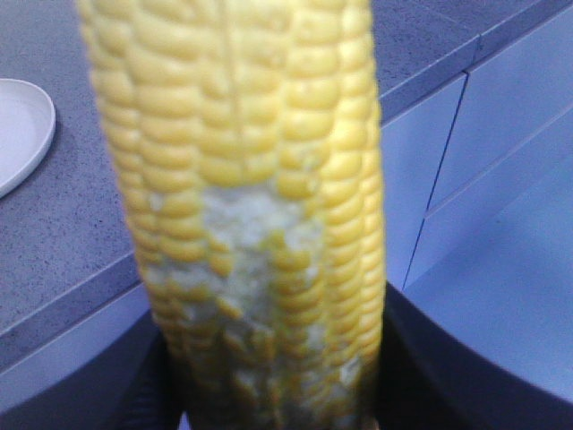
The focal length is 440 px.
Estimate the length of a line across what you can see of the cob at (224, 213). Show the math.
Real size ≈ 4.8 cm
Opposite edges: (126, 217), (380, 209)
Size in the image = sqrt((380 - 126)^2 + (217 - 209)^2) = 254 px
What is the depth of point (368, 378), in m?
0.09
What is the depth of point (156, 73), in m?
0.07
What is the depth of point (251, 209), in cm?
7.3
